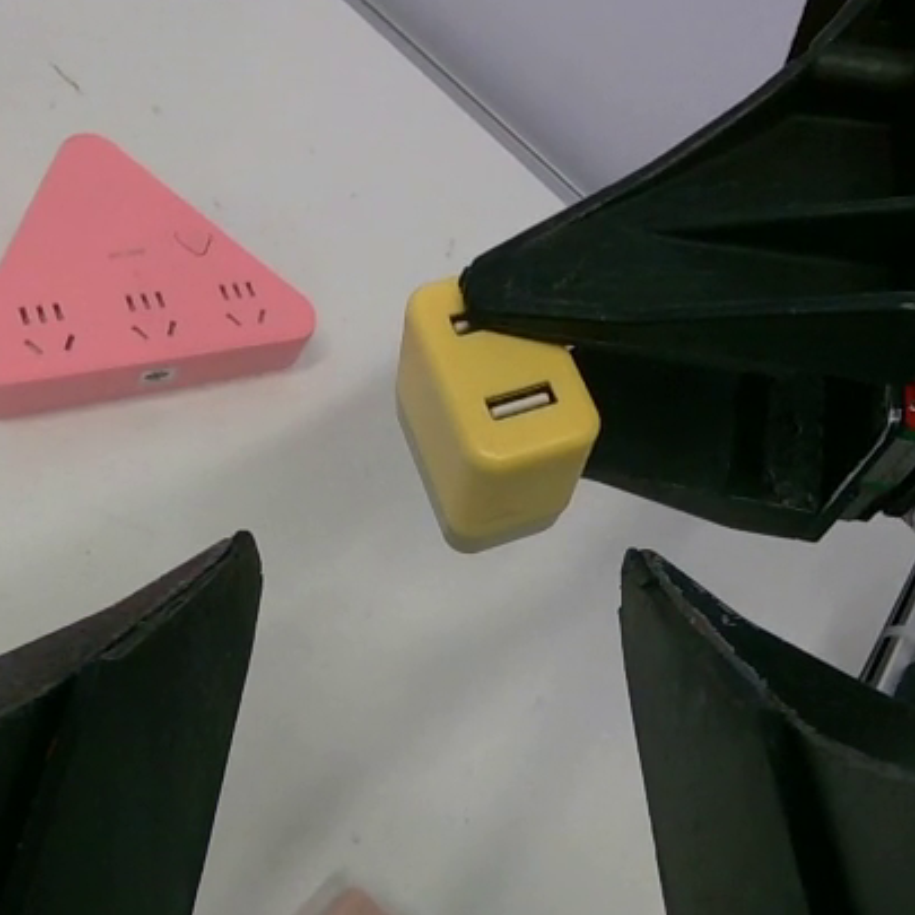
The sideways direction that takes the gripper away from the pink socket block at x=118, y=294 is right.
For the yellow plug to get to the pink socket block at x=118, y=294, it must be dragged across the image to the left.
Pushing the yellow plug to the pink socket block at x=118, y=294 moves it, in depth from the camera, farther
